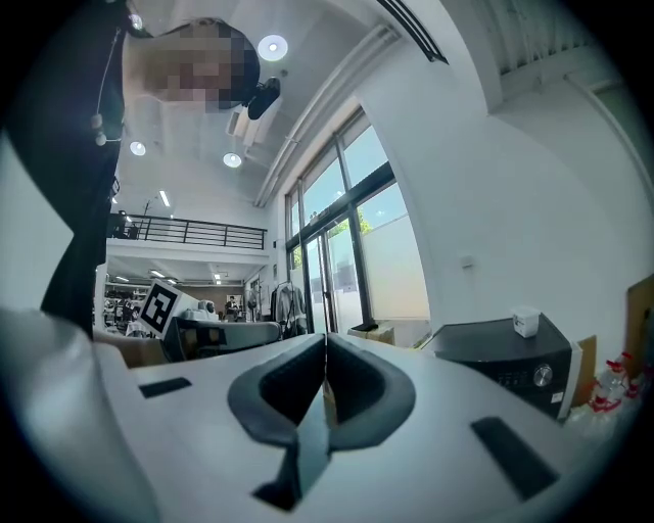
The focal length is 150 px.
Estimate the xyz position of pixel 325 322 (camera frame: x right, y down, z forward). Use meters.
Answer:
(-0.012, 1.179, 2.733)

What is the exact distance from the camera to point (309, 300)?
324.8 centimetres

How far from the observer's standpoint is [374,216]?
2.067 m

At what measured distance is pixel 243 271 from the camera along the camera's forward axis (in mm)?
5299

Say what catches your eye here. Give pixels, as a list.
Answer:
- washing machine (511, 358)

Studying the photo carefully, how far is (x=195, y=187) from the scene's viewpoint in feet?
12.066

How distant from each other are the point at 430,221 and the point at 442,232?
0.496 feet

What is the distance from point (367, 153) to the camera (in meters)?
2.183

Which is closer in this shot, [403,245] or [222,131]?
[403,245]

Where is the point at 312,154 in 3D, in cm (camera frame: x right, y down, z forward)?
(-34.1, -255.6, 334.9)

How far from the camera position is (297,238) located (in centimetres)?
377.2

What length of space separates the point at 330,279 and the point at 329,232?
0.881 m

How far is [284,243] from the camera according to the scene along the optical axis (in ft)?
14.151

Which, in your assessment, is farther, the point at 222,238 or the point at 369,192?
the point at 222,238

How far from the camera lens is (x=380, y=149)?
195.6 centimetres

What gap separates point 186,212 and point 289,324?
4310 millimetres

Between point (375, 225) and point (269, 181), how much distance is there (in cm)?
381.1

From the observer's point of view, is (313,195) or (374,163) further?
(313,195)
